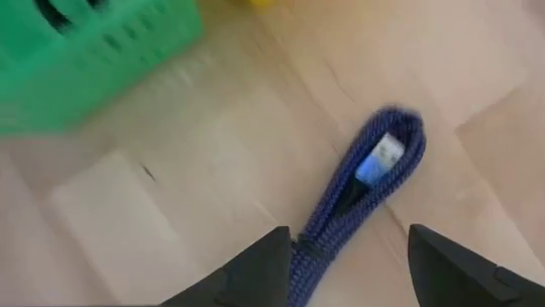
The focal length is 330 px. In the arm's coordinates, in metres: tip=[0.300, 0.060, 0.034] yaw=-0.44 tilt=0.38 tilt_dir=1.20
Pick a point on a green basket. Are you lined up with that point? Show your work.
Green basket: pixel (68, 68)
Going straight down, the gripper lands at: (346, 226)
Gap right in the image: about -0.099 m
Gap up in the image: about 0.058 m
Image right, in the arm's axes = (cos(yaw), sin(yaw)) = (cos(-0.44), sin(-0.44)) = (0.905, -0.426)
Image up, in the arm's axes = (-sin(yaw), cos(yaw)) = (0.426, 0.905)
Move = gap right * image right + gap up * image up = -0.099 * (0.905, -0.426) + 0.058 * (0.426, 0.905) = (-0.065, 0.095) m
Goal = tip + move = (0.300, 0.060) + (-0.065, 0.095) = (0.235, 0.155) m
Distance to move = sqrt((-0.065)^2 + 0.095^2) = 0.115 m
Lined up (within 0.02 m)? 0.115 >= 0.02, so no
